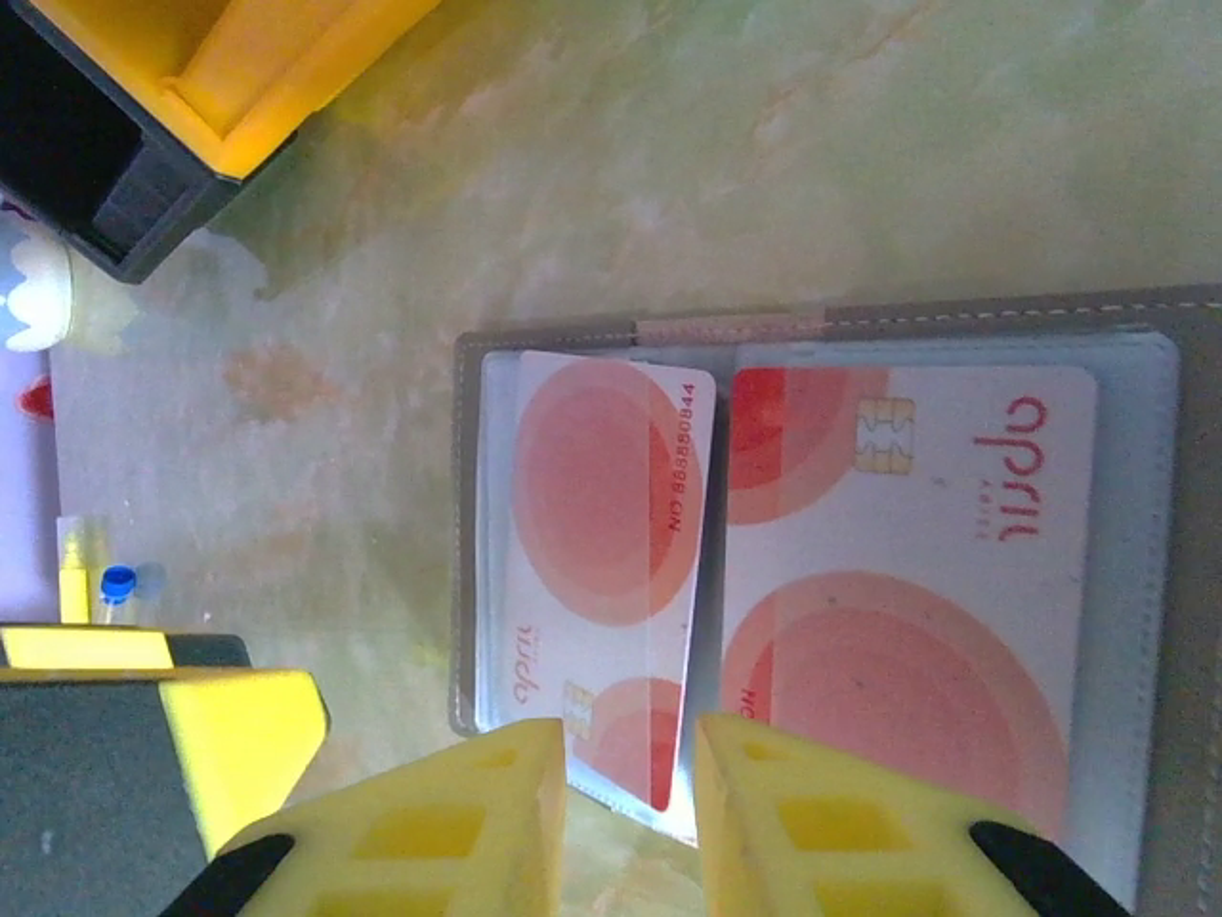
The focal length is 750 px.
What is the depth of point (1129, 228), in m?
0.10
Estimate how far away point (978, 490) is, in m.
0.10
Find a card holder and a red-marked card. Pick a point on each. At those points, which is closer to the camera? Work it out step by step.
Card holder: pixel (1152, 583), depth ≈ 9.1 cm
Red-marked card: pixel (613, 430), depth ≈ 14.7 cm
Depths: 9.1 < 14.7
Answer: card holder
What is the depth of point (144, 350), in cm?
39.2
